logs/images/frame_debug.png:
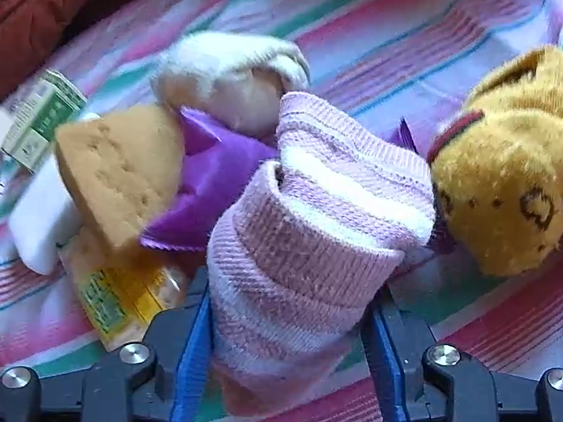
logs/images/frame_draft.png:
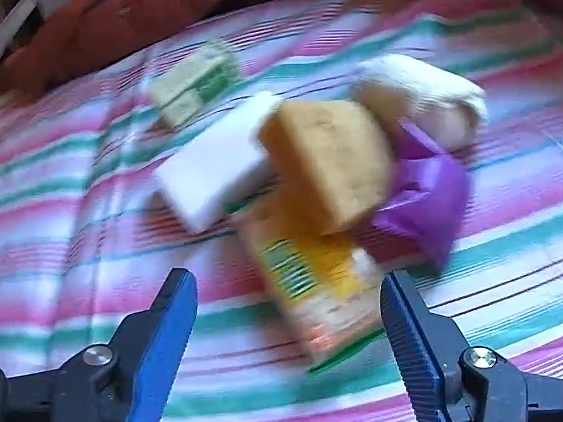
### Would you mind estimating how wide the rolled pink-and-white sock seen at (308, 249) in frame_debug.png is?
0.044 m

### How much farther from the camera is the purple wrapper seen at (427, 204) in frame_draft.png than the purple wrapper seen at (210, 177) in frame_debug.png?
0.024 m

